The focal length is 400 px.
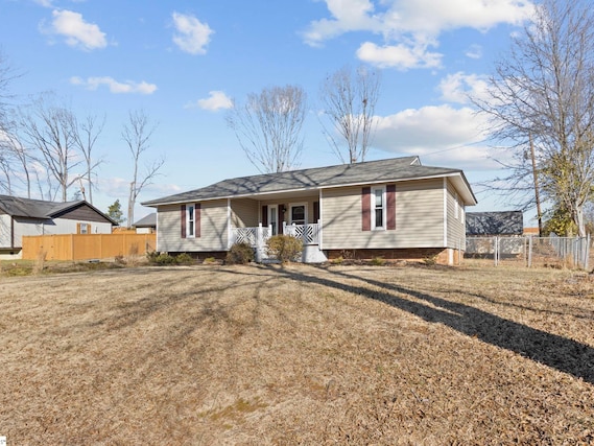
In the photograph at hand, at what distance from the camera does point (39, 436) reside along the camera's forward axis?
11.8 feet

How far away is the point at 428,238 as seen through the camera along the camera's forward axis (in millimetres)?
13971

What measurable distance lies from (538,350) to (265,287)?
17.3ft

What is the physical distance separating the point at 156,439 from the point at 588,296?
7.19m

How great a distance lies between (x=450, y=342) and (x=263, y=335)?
2.39 m

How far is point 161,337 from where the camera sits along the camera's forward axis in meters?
5.54

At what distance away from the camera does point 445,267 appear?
1266 centimetres

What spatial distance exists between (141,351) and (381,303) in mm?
3705

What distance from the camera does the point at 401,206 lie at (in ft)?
47.5

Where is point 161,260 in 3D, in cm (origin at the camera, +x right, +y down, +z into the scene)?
(-599, 166, 1786)

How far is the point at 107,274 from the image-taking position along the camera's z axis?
12.0 m

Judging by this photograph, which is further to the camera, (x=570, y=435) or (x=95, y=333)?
(x=95, y=333)

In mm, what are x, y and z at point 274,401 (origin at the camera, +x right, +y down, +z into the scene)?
(-216, 1693, 3798)

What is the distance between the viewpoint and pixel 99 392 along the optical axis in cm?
427

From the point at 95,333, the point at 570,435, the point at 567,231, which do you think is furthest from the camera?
the point at 567,231

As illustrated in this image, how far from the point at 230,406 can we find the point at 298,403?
2.13ft

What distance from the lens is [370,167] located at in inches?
695

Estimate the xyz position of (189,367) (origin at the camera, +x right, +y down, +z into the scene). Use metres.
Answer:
(-1.23, 1.66, 4.64)

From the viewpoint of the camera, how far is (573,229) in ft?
70.8

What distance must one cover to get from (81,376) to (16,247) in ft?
103

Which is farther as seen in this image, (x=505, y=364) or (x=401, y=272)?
(x=401, y=272)

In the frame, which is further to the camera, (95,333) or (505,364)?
(95,333)

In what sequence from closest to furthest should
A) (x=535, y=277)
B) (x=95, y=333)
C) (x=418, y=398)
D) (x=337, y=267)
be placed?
(x=418, y=398) < (x=95, y=333) < (x=535, y=277) < (x=337, y=267)
